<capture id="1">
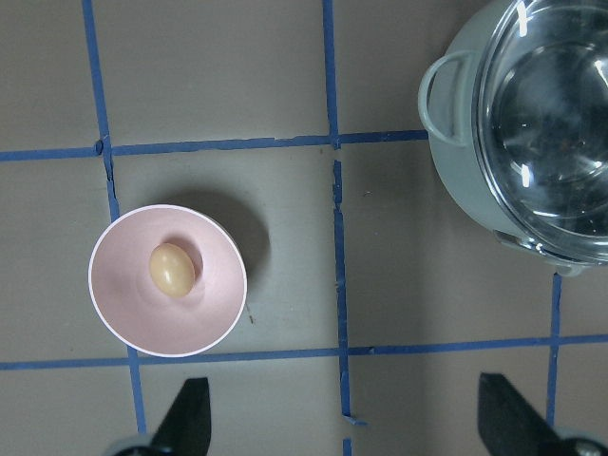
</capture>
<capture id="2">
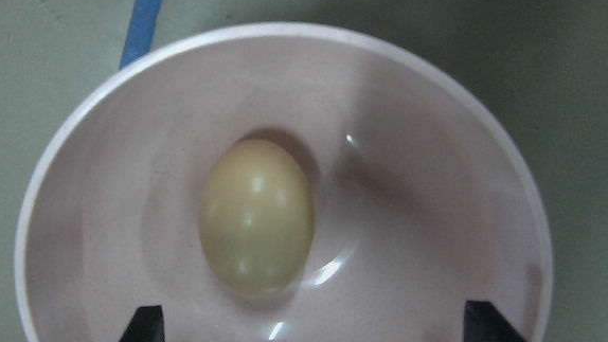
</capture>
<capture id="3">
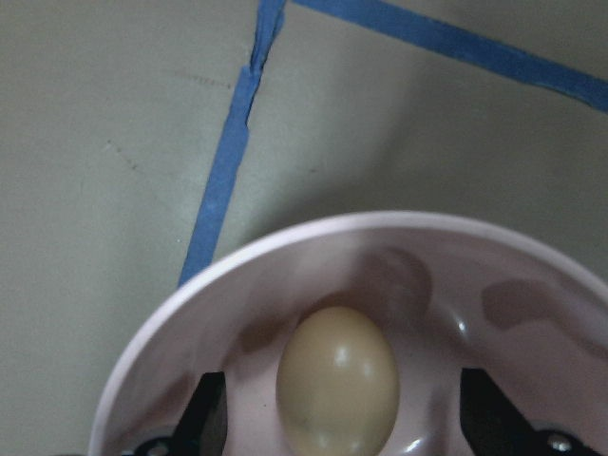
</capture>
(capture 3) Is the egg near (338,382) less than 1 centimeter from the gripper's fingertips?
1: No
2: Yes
1
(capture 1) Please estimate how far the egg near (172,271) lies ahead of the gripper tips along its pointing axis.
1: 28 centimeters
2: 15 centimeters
1
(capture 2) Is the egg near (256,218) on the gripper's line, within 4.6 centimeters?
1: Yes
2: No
1
